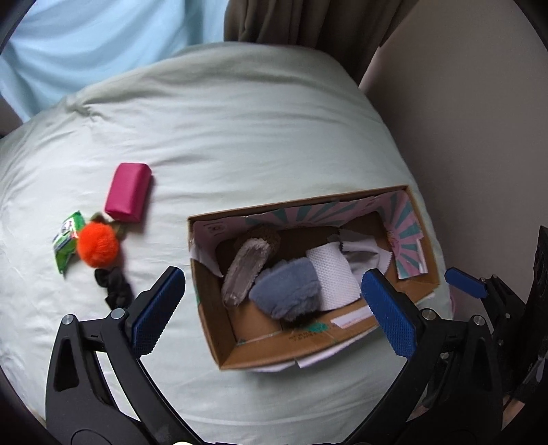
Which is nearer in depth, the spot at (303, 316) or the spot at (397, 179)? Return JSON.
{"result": "spot at (303, 316)"}
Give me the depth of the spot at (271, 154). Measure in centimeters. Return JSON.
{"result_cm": 38.2}
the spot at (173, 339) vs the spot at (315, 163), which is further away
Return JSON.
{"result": "spot at (315, 163)"}
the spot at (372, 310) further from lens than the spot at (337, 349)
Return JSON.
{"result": false}
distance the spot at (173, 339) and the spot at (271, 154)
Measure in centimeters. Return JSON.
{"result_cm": 36.1}
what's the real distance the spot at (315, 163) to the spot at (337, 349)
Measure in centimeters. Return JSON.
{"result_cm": 31.6}
